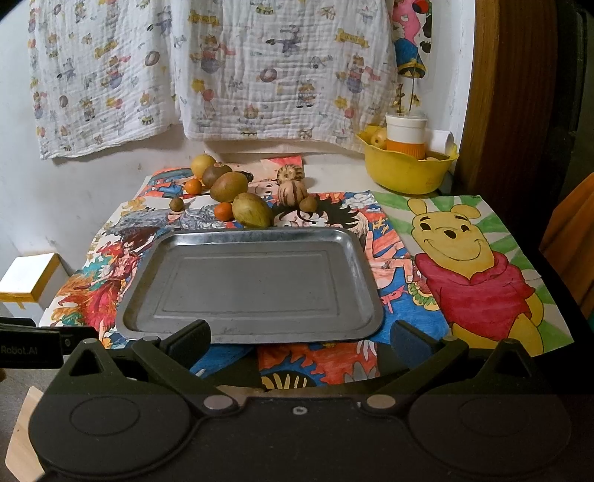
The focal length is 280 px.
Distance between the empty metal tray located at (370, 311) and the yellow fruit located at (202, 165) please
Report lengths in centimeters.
About 47.4 centimetres.
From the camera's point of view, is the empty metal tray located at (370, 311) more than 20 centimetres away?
Yes.
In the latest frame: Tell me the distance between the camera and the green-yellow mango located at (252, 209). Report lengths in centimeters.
About 40.9 centimetres.
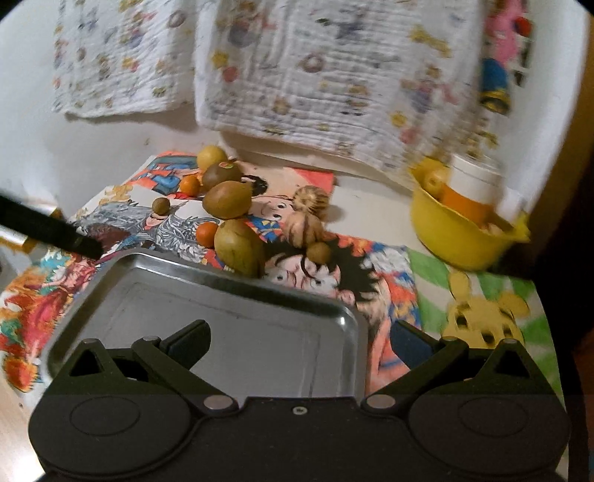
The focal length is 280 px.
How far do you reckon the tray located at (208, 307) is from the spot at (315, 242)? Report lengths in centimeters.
About 15.6 centimetres.
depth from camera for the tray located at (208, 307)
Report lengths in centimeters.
About 27.7 centimetres.
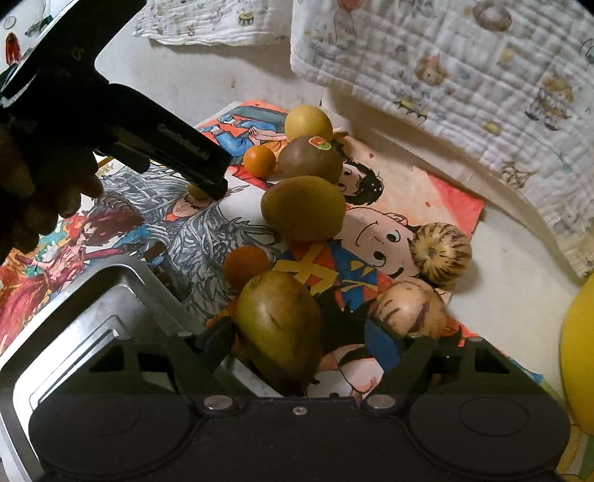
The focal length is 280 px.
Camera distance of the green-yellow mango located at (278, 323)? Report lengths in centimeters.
About 14.3 centimetres.
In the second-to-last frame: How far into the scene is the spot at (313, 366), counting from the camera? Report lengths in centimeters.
About 24.5 centimetres.
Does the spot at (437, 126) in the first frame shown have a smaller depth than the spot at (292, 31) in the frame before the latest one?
No.
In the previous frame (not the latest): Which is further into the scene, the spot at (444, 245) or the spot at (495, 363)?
The spot at (444, 245).
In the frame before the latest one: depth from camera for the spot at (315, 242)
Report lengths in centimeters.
About 35.2 centimetres.
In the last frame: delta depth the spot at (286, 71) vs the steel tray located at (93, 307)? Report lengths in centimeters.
About 15.0 centimetres.
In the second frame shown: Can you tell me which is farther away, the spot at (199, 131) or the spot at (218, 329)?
The spot at (199, 131).
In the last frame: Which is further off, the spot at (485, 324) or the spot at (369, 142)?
The spot at (369, 142).
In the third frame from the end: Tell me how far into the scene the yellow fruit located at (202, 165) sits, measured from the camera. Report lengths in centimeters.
About 56.2 centimetres.
